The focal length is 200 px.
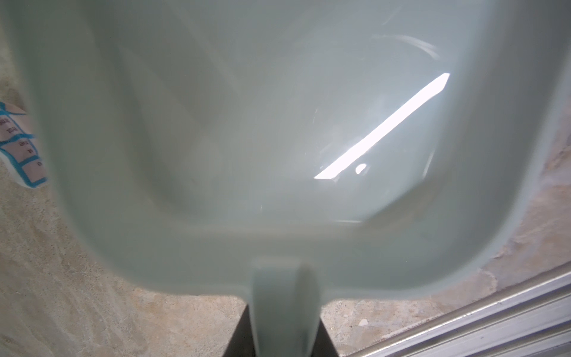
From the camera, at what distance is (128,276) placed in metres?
0.178

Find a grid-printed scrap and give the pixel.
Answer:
[23, 145]

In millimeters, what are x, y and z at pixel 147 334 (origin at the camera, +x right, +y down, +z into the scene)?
(-132, 139, 203)

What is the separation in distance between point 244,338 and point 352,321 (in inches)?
5.51

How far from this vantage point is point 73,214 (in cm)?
16.5

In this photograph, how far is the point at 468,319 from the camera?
0.152 metres

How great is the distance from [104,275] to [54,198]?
7.5 centimetres

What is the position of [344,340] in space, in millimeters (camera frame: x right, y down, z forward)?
(59, 123, 173)

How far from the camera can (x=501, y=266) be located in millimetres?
137

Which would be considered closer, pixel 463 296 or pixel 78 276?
pixel 463 296

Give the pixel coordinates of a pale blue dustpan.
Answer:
(278,123)

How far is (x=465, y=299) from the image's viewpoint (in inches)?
5.81

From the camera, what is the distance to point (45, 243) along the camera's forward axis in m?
0.181

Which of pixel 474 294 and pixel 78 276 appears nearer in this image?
pixel 474 294

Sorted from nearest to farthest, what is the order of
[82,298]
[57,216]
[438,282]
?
[438,282], [57,216], [82,298]

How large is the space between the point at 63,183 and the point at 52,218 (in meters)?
0.041

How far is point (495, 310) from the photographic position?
0.146 metres

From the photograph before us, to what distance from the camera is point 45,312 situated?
212 millimetres

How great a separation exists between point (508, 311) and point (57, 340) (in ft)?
1.425
